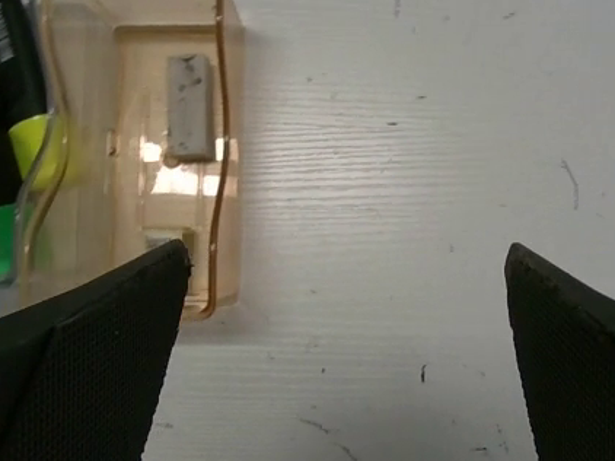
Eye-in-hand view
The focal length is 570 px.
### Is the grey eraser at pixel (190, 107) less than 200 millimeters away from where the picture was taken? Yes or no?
no

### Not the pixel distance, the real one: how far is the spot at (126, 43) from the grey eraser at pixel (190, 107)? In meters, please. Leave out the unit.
0.06

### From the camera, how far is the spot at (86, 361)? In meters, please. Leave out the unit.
0.10

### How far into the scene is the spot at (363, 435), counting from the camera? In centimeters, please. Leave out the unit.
29

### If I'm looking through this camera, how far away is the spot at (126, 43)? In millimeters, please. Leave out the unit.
320

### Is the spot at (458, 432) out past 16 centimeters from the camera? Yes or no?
yes

